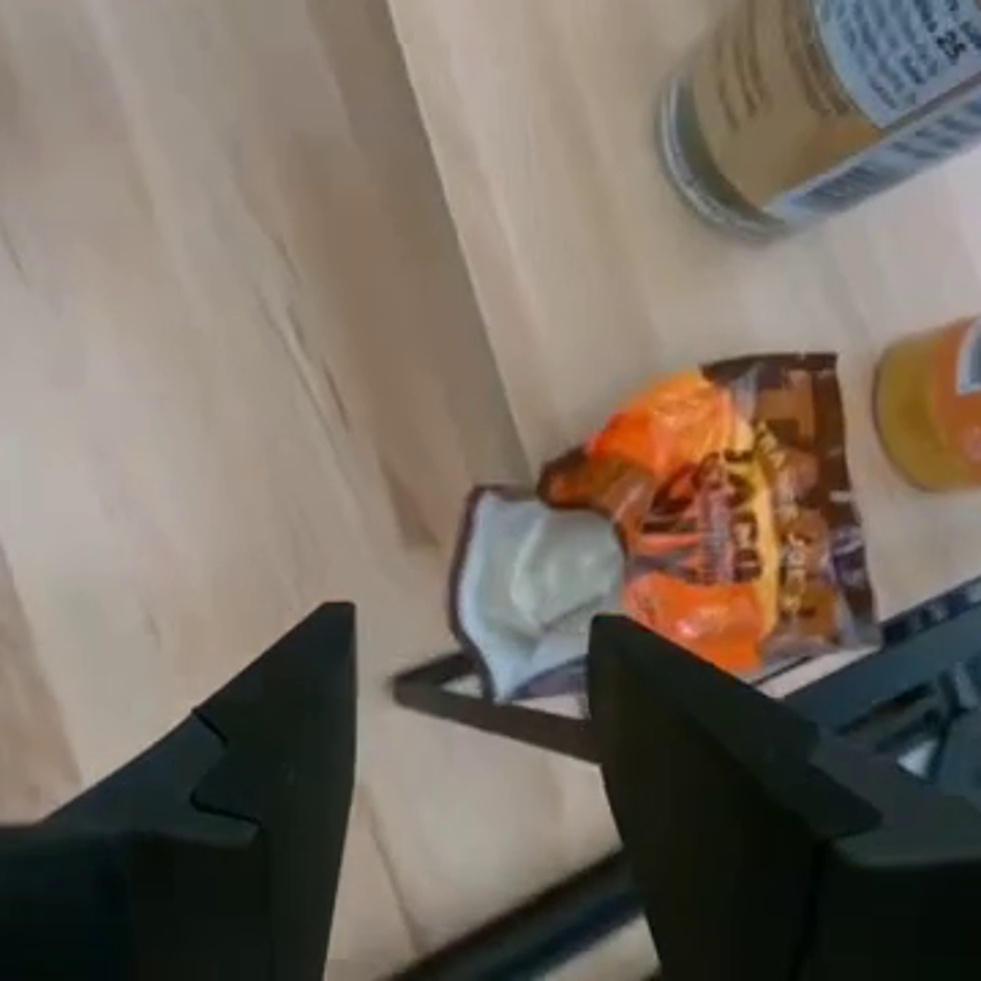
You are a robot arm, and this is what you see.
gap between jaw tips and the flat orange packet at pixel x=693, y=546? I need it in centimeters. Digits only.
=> 10.2
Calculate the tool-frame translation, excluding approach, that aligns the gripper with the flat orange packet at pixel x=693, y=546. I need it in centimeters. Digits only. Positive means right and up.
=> [5.5, -2.3]
